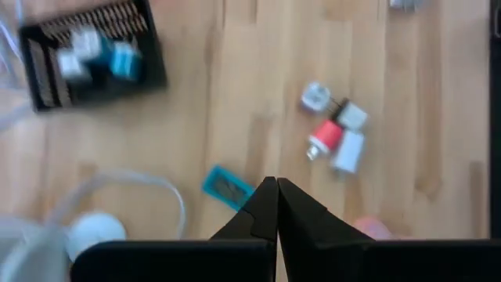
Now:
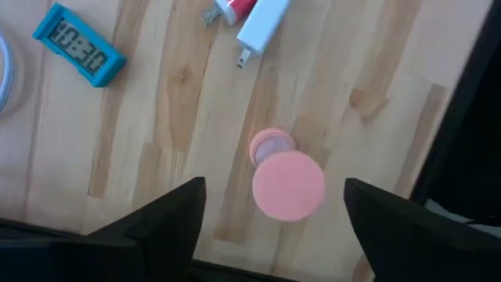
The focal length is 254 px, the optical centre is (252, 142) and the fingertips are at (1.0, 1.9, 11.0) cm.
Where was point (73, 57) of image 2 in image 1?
[224, 196]
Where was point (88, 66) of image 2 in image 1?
[234, 200]
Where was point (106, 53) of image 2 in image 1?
[245, 190]
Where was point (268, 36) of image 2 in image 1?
[355, 161]
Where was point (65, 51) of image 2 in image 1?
[219, 193]
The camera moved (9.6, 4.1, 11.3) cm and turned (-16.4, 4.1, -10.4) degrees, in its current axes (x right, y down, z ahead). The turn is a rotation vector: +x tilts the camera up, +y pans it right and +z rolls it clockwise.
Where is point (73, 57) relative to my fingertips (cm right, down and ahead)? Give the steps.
Same point in image 1: (224, 196)
Lens distortion: small
With the camera's turn undone = (224, 196) rotated by (16.4, -4.1, 10.4) degrees = (203, 115)
Disparity in x = 203 − 73 = 130 px
Pixels from centre = 203 − 252 = -49 px
Depth = (focal length × move right − pixels from centre × move ahead) / disparity = (254 × 9.6 − (-49) × 11.3) / 130 = (2438.4 − (-553.7)) / 130 = 2992.1 / 130 = 23.0 cm
Right of the camera ≈ -16.5 cm
Down from the camera ≈ -7.8 cm
Offset = (right, down, depth) − fingertips = (-16.5, -7.8, 23.0) − (1.0, 1.9, 11.0) = (-17.5, -9.7, 12.0) cm
Would the fingertips close on that exact spot? no
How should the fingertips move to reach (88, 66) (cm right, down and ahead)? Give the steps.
Same point in image 1: (234, 200)
Lens distortion: small
With the camera's turn undone = (234, 200) rotated by (16.4, -4.1, 10.4) degrees = (213, 121)
Disparity in x = 213 − 88 = 125 px
Pixels from centre = 213 − 252 = -39 px
Depth = (focal length × move right − pixels from centre × move ahead) / disparity = (254 × 9.6 − (-39) × 11.3) / 125 = (2438.4 − (-440.7)) / 125 = 2879.1 / 125 = 23.0 cm
Right of the camera ≈ -15.0 cm
Down from the camera ≈ -7.0 cm
Offset = (right, down, depth) − fingertips = (-15.0, -7.0, 23.0) − (1.0, 1.9, 11.0) = (-16.0, -8.9, 12.0) cm
Would the fingertips close on that exact spot? no
